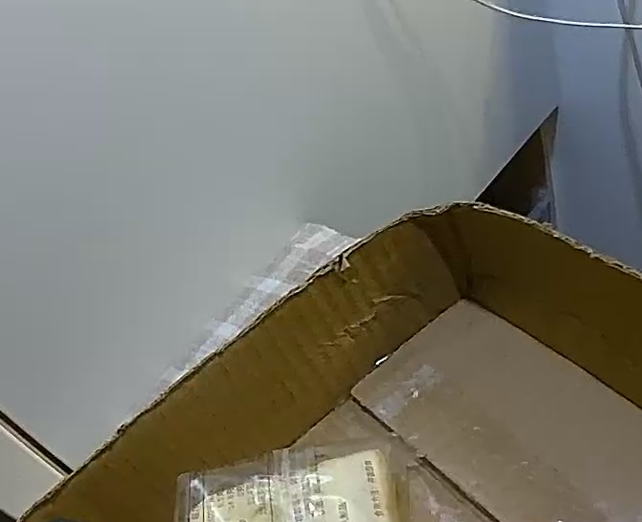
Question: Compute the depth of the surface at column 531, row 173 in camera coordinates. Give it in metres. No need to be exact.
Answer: Roughly 0.71 m.

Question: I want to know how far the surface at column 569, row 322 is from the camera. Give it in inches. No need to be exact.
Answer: Somewhere near 9 in.

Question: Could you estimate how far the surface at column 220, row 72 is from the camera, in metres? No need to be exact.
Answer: It's about 0.33 m away.

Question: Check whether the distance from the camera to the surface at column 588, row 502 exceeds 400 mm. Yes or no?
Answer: No

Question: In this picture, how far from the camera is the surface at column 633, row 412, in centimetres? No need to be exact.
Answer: 21 cm, roughly.

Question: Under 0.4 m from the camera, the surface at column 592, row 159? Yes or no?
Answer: No

